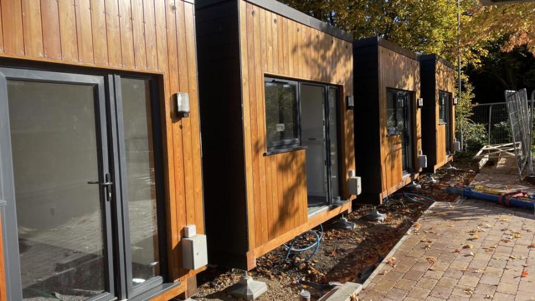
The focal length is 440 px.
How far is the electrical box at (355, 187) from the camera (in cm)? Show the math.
Opposite edges: (355, 176), (355, 195)
Real size ≈ 28.7 cm
Apparent size = 195 - 176 = 19 px
Distance from the camera = focal length · real size / apparent size = 440 · 28.7 / 19 = 664.6 cm
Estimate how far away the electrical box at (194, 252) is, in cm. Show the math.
Opposite edges: (195, 235), (195, 270)
Real size ≈ 29.7 cm
Apparent size = 270 - 235 = 35 px
Distance from the camera = focal length · real size / apparent size = 440 · 29.7 / 35 = 373.4 cm
